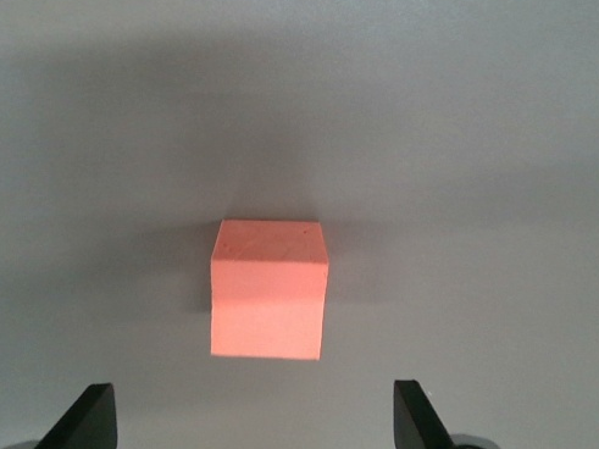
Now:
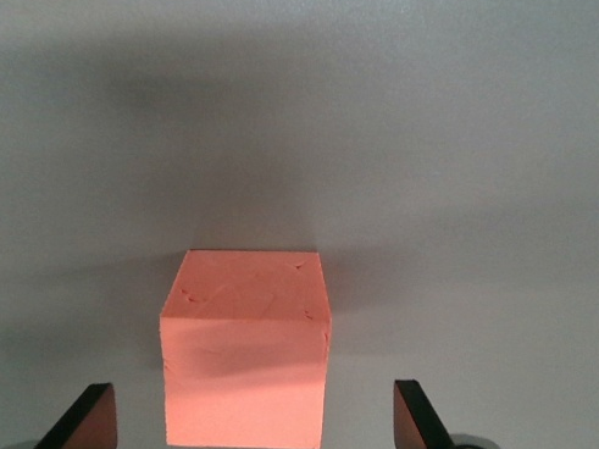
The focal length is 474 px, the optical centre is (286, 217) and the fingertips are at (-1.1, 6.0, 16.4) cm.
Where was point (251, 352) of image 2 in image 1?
[273, 284]
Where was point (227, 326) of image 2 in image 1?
[257, 265]
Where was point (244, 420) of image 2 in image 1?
[266, 334]
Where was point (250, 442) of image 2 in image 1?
[270, 351]
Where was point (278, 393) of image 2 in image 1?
[291, 314]
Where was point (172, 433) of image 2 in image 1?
[215, 344]
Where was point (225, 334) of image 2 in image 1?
[255, 271]
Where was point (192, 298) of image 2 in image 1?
[230, 248]
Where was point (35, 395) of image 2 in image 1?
[100, 331]
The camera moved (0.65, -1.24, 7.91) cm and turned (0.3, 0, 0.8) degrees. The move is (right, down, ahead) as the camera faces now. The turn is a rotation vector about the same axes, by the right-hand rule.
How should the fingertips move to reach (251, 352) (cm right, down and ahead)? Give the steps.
Same point in image 1: (273, 284)
Lens distortion: small
With the camera's turn undone = (273, 284) rotated by (-0.3, 0, -0.8) degrees = (274, 287)
Disparity in y = 287 - 352 = -65 px
Pixels from centre = 287 - 217 = 70 px
Depth = (focal length × move down - pixels from centre × move ahead) / disparity = (474 × (-1.24) - 70 × 7.91) / (-65) = (-587.76 - 553.7) / (-65) = -1141.46 / (-65) = 17.6 cm
Right of the camera = (x - centre x) × depth / focal length = (251 - 286) × 17.6 / 474 = -1.3 cm
Down from the camera = (y - centre y) × depth / focal length = (352 - 217) × 17.6 / 474 = 5.0 cm
From the fingertips = (right, down, depth) - fingertips = (-1.3, 5.0, 17.6) - (-1.1, 6.0, 16.4) = (-0.2, -1.0, 1.2) cm
Between the fingers? maybe
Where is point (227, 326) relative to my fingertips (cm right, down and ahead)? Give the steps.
Same point in image 1: (257, 265)
Lens distortion: small
With the camera's turn undone = (257, 265) rotated by (-0.3, 0, -0.8) degrees = (258, 268)
Disparity in y = 268 - 326 = -58 px
Pixels from centre = 268 - 217 = 51 px
Depth = (focal length × move down - pixels from centre × move ahead) / disparity = (474 × (-1.24) - 51 × 7.91) / (-58) = (-587.76 - 403.41) / (-58) = -991.17 / (-58) = 17.1 cm
Right of the camera = (x - centre x) × depth / focal length = (227 - 286) × 17.1 / 474 = -2.1 cm
Down from the camera = (y - centre y) × depth / focal length = (326 - 217) × 17.1 / 474 = 3.9 cm
From the fingertips = (right, down, depth) - fingertips = (-2.1, 3.9, 17.1) - (-1.1, 6.0, 16.4) = (-1.0, -2.1, 0.7) cm
Between the fingers? no
